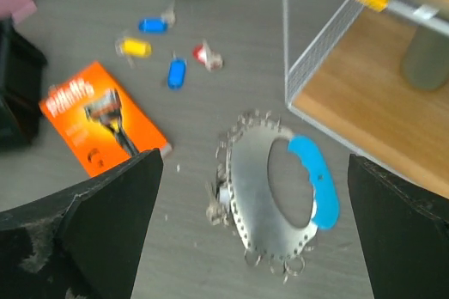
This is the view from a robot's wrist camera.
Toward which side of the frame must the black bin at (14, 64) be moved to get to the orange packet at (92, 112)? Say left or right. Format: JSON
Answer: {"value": "right"}
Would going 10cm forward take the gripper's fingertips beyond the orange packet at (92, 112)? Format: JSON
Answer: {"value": false}
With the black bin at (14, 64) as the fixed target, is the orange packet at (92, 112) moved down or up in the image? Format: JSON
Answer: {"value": "up"}
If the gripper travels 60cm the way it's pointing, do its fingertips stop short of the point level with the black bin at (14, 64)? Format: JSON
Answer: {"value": false}
